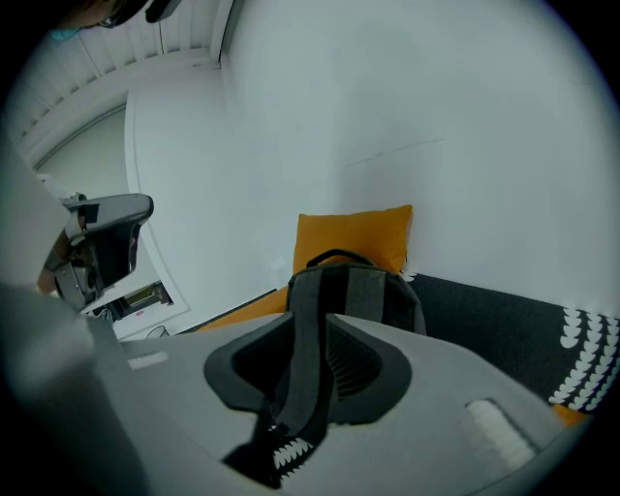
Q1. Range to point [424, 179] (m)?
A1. 0.233 meters.

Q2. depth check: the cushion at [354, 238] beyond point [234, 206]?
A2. No.

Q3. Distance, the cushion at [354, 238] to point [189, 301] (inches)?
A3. 57.3 inches.

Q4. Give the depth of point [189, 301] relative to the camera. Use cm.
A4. 102.7 centimeters.

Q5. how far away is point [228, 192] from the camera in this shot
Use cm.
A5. 106.6 centimeters.

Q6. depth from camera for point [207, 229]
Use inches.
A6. 40.8 inches.

